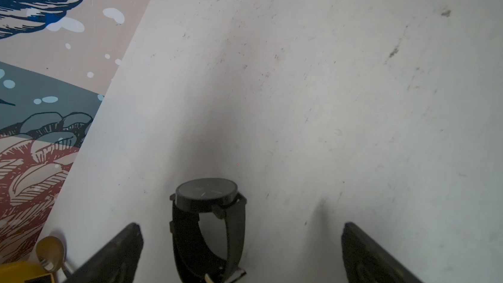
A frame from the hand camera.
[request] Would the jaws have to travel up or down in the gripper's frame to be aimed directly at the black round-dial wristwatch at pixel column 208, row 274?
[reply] In the gripper's frame, the vertical direction toward the black round-dial wristwatch at pixel column 208, row 274 is down.
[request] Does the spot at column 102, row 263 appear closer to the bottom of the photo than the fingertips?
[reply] Yes.
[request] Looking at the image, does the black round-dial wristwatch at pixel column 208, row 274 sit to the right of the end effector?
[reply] No
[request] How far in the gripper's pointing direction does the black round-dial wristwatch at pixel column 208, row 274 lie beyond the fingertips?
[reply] The black round-dial wristwatch at pixel column 208, row 274 is 6 mm ahead.
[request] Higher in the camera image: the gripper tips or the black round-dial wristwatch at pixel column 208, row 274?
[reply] The gripper tips are higher in the camera image.
